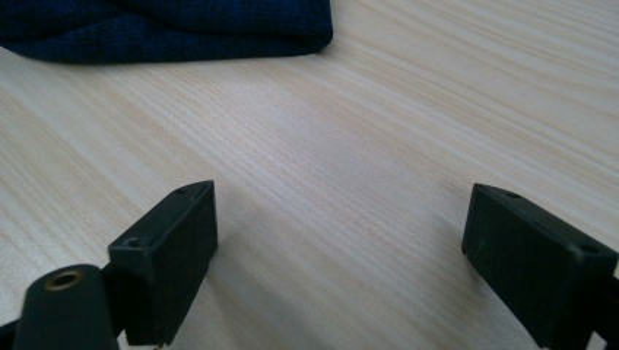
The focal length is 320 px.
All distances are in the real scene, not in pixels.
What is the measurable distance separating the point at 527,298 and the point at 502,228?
1.6cm

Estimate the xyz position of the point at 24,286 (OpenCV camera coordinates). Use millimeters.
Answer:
(-88, 35, 97)

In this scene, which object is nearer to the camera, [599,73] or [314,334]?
[314,334]

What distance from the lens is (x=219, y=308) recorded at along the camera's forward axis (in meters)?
0.097

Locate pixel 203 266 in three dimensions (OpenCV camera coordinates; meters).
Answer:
(-0.027, 0.024, 0.083)

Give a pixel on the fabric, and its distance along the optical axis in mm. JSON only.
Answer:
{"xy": [168, 25], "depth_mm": 140}

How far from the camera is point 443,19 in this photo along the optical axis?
16.2 centimetres

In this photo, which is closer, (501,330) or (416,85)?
(501,330)

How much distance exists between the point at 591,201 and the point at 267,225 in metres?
0.117

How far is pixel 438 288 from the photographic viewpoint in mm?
100

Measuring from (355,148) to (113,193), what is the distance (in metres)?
0.092

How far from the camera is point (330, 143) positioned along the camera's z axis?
0.126 meters

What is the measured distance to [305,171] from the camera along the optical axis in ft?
0.393

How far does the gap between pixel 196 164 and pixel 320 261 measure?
0.059 meters

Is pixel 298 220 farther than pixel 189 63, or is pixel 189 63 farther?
pixel 189 63

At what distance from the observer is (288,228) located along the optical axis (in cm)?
10.9

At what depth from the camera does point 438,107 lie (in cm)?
13.4

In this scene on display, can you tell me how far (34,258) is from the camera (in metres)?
0.104
